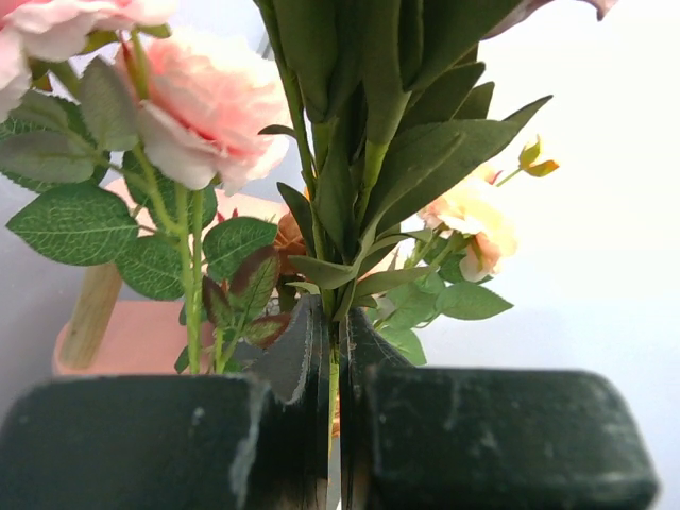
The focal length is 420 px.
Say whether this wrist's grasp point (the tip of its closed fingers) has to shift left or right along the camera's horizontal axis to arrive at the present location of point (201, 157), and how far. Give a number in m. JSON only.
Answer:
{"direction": "left", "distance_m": 0.047}

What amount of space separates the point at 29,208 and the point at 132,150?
0.125 feet

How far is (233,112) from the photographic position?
147mm

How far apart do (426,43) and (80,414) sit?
0.078 m

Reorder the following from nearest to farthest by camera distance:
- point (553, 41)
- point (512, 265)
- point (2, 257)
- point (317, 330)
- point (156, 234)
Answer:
point (317, 330) → point (156, 234) → point (2, 257) → point (553, 41) → point (512, 265)

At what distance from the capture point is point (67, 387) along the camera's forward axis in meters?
0.034

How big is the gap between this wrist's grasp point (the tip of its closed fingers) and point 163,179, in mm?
85

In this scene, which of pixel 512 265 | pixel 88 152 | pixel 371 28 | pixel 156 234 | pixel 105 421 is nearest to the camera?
pixel 105 421

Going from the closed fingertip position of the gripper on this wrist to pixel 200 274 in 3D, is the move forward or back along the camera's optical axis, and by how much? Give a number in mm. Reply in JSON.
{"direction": "forward", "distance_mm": 50}

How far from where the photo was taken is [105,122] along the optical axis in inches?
5.21

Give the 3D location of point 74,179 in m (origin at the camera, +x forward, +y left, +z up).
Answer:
(0.140, 0.091, 0.027)

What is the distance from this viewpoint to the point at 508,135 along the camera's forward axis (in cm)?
10.0

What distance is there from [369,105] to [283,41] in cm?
2.1

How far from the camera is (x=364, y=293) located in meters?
0.134

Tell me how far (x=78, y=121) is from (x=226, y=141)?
1.90 inches

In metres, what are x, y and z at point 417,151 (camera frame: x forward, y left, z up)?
(0.099, -0.018, 0.025)

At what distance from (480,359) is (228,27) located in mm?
685

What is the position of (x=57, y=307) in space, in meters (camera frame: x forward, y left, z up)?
(0.499, 0.342, -0.061)

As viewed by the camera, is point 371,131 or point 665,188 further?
point 665,188

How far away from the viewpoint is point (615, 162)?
65.9cm

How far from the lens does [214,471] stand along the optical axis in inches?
1.17

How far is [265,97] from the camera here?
153mm

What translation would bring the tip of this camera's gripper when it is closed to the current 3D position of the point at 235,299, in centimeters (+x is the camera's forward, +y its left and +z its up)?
(6.0, 5.0, -0.3)

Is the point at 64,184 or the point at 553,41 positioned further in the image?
the point at 553,41

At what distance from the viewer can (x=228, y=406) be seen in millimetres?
33

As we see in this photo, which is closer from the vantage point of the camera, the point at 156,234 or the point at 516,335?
the point at 156,234

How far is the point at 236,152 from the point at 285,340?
0.273 ft
